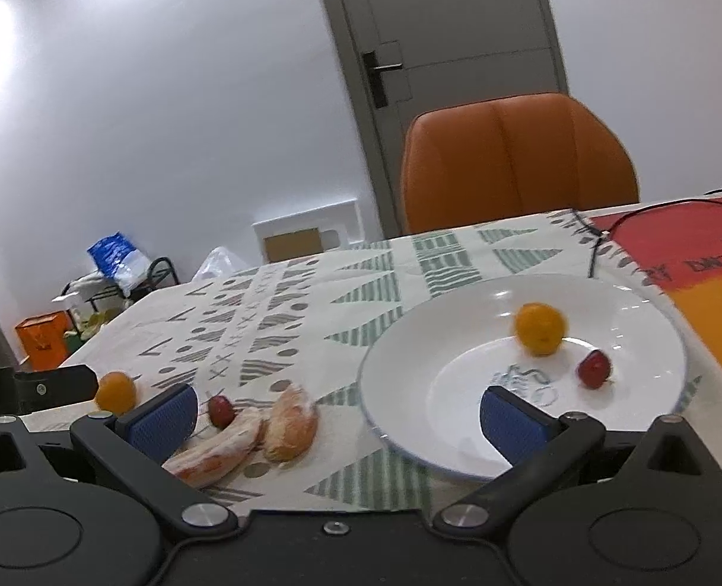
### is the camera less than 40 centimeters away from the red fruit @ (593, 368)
Yes

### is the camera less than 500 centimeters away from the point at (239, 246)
Yes

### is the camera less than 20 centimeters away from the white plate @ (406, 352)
No

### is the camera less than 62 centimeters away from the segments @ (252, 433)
Yes

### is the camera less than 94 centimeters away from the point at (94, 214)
No

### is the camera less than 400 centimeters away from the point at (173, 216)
Yes

